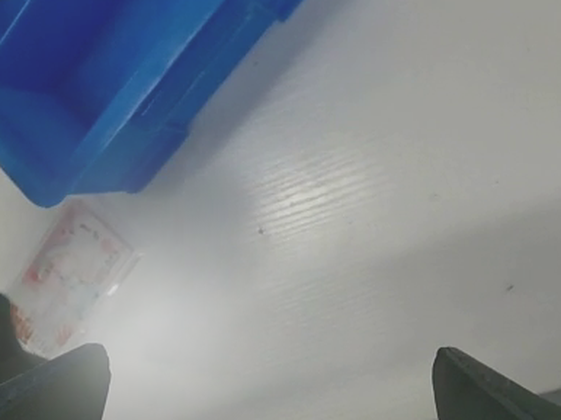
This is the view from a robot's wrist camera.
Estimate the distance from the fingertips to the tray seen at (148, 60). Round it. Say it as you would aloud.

Seventeen centimetres

